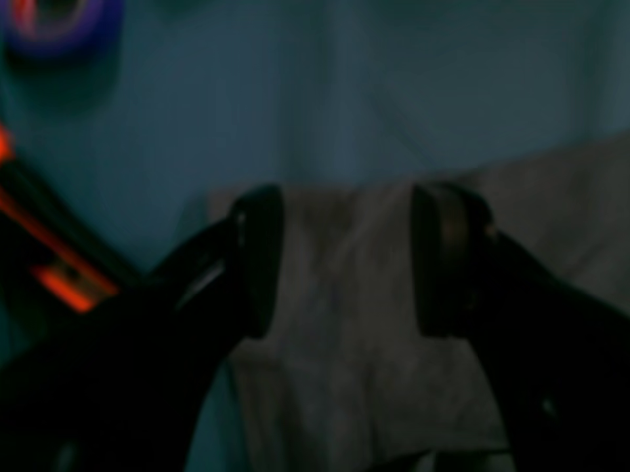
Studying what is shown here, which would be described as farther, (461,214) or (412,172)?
(412,172)

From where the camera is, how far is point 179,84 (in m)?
0.175

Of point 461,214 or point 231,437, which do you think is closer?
point 461,214

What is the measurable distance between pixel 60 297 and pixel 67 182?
54 mm

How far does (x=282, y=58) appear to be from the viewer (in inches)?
6.72

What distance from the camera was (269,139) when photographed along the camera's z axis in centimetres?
17.6

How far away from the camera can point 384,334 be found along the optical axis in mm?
183

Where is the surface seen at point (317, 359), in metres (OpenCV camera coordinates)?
(0.002, 0.064, 0.186)

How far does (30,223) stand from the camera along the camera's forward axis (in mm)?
167

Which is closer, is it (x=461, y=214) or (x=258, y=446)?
(x=461, y=214)

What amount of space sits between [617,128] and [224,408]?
25.2 cm

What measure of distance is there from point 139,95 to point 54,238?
0.074 metres

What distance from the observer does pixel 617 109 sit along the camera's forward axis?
16.4 cm

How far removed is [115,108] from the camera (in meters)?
0.178

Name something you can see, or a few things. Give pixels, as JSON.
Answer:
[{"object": "purple tape roll", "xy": [56, 17]}]

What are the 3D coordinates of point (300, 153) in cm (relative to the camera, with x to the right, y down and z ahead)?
(-0.6, -4.0, 17.5)

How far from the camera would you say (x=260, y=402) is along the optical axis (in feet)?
0.619

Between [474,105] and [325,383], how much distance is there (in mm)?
160
